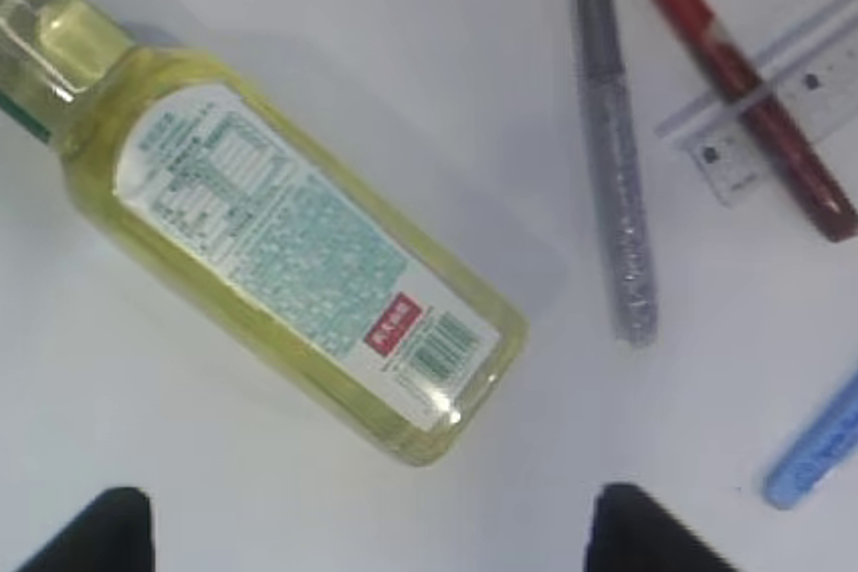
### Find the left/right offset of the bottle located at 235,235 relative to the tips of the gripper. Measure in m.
0.036 m to the left.

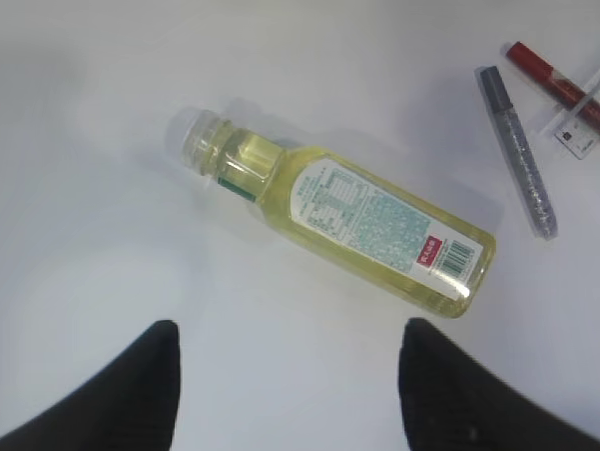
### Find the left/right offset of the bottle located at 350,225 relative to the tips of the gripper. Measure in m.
0.039 m to the right.

